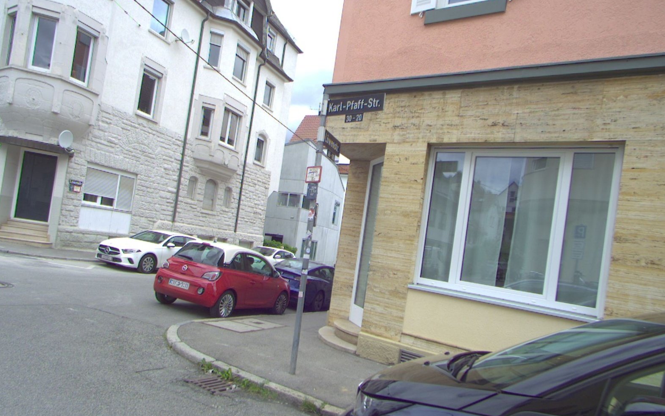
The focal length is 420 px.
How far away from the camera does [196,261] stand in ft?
26.9

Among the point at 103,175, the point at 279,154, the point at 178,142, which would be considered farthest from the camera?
the point at 279,154

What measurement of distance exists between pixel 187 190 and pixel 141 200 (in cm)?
266

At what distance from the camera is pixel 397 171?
247 inches

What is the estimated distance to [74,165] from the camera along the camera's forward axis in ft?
47.9

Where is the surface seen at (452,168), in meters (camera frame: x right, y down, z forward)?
(1.81, -0.57, 6.48)

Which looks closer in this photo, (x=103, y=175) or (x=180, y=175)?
(x=103, y=175)

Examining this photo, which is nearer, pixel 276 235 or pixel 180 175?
pixel 180 175

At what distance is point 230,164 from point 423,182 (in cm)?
1661

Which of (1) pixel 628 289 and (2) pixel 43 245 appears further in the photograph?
(2) pixel 43 245

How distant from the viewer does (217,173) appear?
21.0 m

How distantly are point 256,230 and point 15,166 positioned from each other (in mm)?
12958

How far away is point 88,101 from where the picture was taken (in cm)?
1444

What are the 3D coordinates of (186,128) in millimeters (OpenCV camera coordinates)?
(-6711, -3501, 19220)

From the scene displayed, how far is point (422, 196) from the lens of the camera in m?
6.09

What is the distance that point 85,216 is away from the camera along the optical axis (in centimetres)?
1517

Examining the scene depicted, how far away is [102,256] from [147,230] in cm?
506

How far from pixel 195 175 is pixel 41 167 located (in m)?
6.66

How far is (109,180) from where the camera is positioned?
52.6ft

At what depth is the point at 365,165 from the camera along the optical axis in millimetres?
7912

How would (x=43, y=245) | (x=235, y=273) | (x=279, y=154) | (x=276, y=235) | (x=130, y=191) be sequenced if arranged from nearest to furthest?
1. (x=235, y=273)
2. (x=43, y=245)
3. (x=130, y=191)
4. (x=279, y=154)
5. (x=276, y=235)

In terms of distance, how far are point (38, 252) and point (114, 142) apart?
5.14 meters

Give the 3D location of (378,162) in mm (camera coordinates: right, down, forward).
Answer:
(807, -769, 7563)
